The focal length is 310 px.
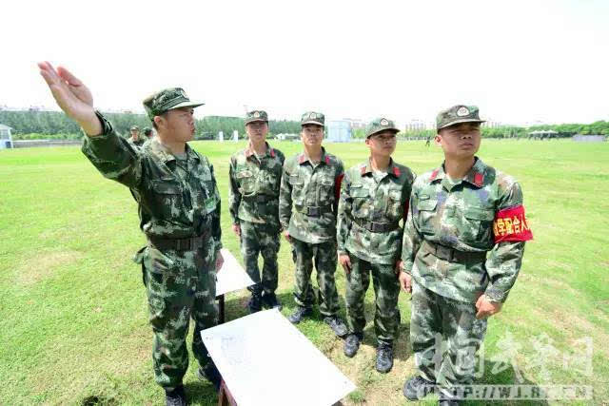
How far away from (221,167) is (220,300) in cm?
1522

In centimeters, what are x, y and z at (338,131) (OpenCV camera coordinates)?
(807, -1706, 7462)

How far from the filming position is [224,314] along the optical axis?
12.8ft

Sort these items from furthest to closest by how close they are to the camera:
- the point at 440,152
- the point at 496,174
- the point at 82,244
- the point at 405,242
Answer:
the point at 440,152, the point at 82,244, the point at 405,242, the point at 496,174

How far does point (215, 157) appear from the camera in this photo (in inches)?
987

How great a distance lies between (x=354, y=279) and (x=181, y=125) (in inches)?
91.6

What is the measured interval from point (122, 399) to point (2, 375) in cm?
138

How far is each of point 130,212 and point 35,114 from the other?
8470 centimetres

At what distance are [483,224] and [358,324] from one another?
1.86 metres

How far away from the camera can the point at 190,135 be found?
2.60 m

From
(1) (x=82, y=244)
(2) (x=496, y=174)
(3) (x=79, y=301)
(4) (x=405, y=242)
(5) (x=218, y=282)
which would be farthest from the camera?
(1) (x=82, y=244)

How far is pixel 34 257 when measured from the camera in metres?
5.98

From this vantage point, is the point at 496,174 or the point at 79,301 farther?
the point at 79,301

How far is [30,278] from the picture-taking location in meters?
5.15

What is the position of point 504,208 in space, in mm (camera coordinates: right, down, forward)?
(1493, 43, 2328)

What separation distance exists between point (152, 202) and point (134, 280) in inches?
138

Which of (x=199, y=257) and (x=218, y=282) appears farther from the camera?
(x=218, y=282)

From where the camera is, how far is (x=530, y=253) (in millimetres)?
6289

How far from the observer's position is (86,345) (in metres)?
3.59

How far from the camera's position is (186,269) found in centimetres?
259

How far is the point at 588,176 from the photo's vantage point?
50.8 feet

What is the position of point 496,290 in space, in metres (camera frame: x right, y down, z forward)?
(1.43, 0.65, 2.34)
